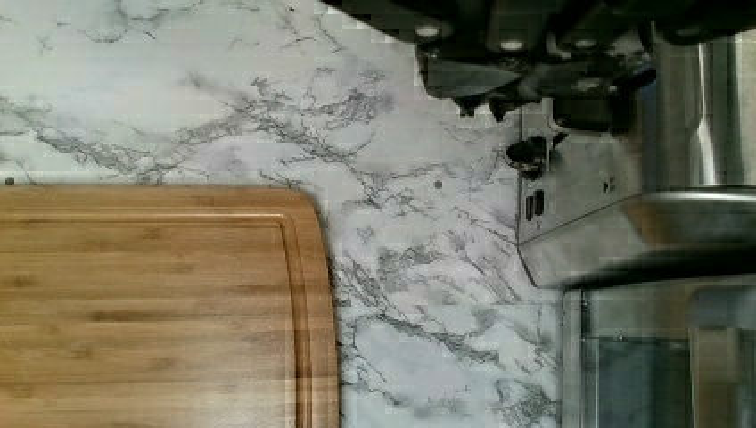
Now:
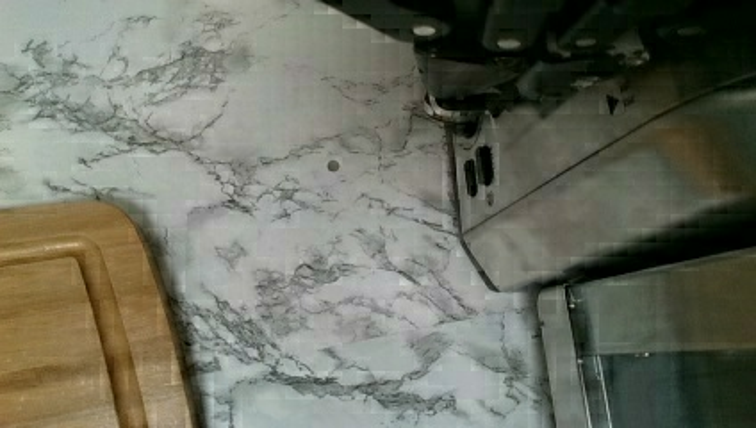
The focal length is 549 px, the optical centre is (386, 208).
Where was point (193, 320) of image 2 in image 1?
[338, 272]
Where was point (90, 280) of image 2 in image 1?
[284, 237]
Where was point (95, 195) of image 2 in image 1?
[288, 184]
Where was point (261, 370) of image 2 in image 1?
[375, 311]
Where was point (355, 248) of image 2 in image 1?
[445, 243]
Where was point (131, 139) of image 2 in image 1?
[312, 151]
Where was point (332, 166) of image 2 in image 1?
[437, 185]
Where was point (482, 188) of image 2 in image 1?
[534, 216]
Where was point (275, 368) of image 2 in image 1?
[384, 312]
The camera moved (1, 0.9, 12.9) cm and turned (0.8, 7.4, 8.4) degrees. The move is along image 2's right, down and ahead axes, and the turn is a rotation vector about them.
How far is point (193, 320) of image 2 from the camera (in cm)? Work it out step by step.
Match in image 1: (338, 272)
Lens distortion: small
With the camera's turn undone = (338, 272) rotated by (-0.8, -7.4, -8.4) degrees = (276, 293)
Disparity in x = 276 - 193 = 83 px
Pixels from centre = 276 - 386 = -110 px
Depth = (focal length * move right - pixels from centre * move ahead) / disparity = (549 * 1 - (-110) * 12.9) / 83 = (549 - (-1419)) / 83 = 1968 / 83 = 23.7 cm
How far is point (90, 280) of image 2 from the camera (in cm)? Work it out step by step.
Match in image 1: (284, 237)
Lens distortion: small
With the camera's turn undone = (284, 237) rotated by (-0.8, -7.4, -8.4) degrees = (215, 266)
Disparity in x = 215 - 90 = 125 px
Pixels from centre = 215 - 386 = -171 px
Depth = (focal length * move right - pixels from centre * move ahead) / disparity = (549 * 1 - (-171) * 12.9) / 125 = (549 - (-2205.9)) / 125 = 2754.9 / 125 = 22.0 cm
